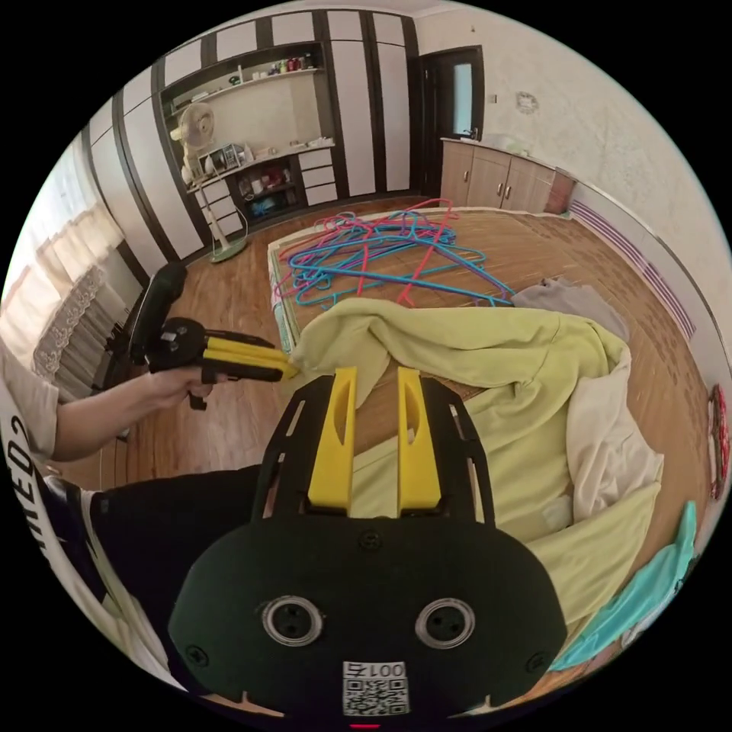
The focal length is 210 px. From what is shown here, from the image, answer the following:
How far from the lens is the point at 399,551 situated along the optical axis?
0.04m

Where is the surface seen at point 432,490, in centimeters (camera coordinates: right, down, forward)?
(2.1, 3.7, 6.1)

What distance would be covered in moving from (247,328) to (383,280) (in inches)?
47.03

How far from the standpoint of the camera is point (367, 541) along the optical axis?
1.79 inches

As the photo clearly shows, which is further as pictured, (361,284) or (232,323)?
(232,323)

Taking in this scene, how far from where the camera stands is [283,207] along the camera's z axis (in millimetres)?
2156

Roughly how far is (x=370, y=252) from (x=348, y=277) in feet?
0.37

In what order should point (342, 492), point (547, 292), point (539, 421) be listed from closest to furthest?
point (342, 492), point (539, 421), point (547, 292)

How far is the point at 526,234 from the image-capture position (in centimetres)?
63.8

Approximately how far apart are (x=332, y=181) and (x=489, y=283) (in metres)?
2.85

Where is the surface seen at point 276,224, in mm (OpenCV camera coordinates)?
(-1177, -1912, 2211)

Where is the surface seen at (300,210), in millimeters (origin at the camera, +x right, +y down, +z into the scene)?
(-865, -2090, 2206)

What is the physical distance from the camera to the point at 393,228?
522mm

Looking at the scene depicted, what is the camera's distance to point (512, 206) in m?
1.14

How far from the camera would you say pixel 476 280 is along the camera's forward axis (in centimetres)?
42.4

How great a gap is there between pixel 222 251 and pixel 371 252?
247.1cm

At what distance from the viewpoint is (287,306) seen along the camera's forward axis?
0.41 m

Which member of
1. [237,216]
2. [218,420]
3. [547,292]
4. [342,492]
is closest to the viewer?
[342,492]

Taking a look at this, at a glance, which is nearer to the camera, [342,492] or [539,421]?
[342,492]

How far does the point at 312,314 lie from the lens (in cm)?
39.1

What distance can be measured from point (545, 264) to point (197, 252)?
3.42 meters

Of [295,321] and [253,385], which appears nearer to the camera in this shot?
[295,321]

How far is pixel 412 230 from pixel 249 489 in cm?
60.3
